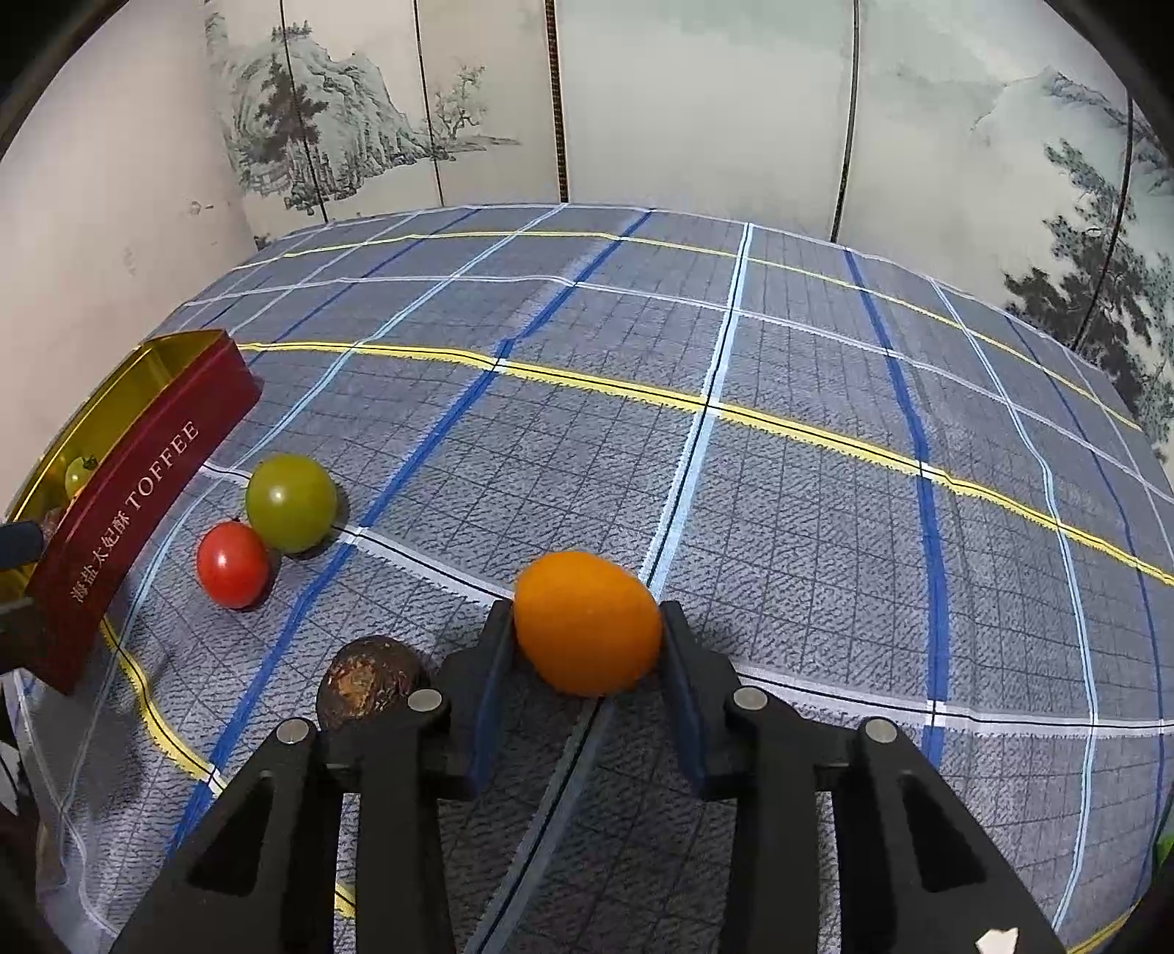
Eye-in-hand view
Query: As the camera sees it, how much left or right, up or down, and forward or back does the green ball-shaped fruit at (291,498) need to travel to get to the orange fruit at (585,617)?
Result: right: 0.100 metres, down: 0.026 metres, back: 0.034 metres
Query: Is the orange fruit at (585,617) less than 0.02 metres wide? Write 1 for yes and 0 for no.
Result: 0
